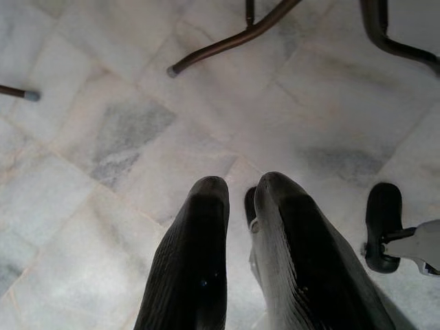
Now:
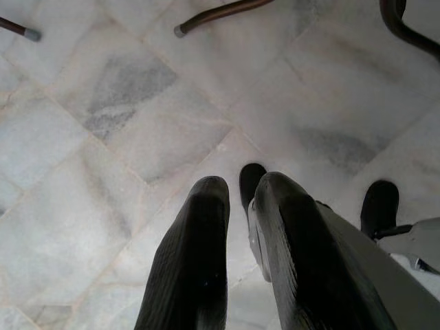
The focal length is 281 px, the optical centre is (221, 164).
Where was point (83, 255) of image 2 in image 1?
[105, 305]
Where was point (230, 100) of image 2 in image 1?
[231, 131]
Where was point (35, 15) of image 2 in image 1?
[32, 76]
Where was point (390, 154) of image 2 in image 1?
[397, 162]
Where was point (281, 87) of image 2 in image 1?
[279, 112]
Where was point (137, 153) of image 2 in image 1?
[147, 196]
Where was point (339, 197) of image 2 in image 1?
[354, 212]
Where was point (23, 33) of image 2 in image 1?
[22, 95]
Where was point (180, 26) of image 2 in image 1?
[172, 67]
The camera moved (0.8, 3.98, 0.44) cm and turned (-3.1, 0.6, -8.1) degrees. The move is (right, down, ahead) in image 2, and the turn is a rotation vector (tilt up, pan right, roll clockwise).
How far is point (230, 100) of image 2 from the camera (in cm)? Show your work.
Match in image 1: (231, 131)
Lens distortion: small
Without the rotation = (231, 131) rotated by (3.1, -0.6, 8.1) degrees = (234, 117)
Parallax in y = 117 - 100 = 17 px
Pixels from centre = 117 - 164 = -47 px
Depth = (focal length · move down - pixels from centre · move ahead) / parallax = (281 · 3.98 - (-47) · 0.44) / 17 = (1118.38 - (-20.68)) / 17 = 1139.06 / 17 = 67.0 cm
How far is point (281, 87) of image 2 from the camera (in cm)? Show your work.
Match in image 1: (279, 112)
Lens distortion: small
Without the rotation = (279, 112) rotated by (3.1, -0.6, 8.1) degrees = (284, 105)
Parallax in y = 105 - 87 = 18 px
Pixels from centre = 105 - 164 = -59 px
Depth = (focal length · move down - pixels from centre · move ahead) / parallax = (281 · 3.98 - (-59) · 0.44) / 18 = (1118.38 - (-25.96)) / 18 = 1144.34 / 18 = 63.6 cm
